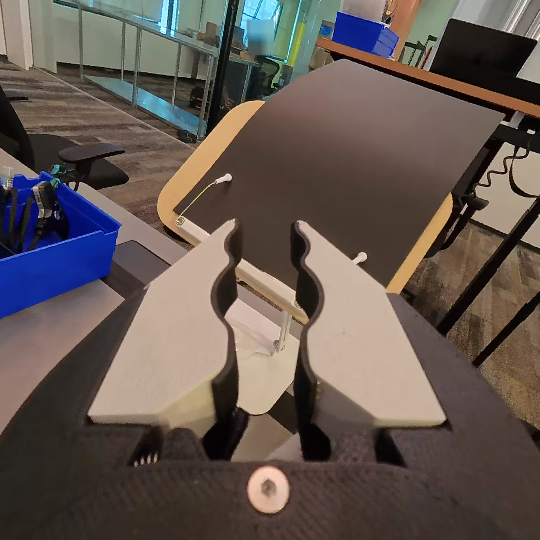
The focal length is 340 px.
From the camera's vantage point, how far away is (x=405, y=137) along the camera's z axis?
1.462 feet

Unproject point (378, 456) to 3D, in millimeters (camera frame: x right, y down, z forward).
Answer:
(20, 35, 65)

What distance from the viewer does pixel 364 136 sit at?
0.454m

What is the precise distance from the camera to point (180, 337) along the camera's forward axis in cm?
8.1

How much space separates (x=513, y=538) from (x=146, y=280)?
1.948ft

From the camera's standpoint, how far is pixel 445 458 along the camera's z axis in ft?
0.193

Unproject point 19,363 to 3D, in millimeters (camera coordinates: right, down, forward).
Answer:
(-302, 112, 408)

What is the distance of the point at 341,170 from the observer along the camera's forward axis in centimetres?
43.2

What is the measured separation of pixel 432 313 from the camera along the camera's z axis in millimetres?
2176

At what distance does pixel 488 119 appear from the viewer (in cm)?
47.4

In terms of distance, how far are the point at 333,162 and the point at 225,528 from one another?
439mm

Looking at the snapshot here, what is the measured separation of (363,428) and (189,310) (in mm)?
49

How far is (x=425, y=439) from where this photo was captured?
6.2cm

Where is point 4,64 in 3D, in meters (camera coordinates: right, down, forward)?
(-3.228, -2.515, 3.993)

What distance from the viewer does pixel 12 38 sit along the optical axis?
13.240 feet
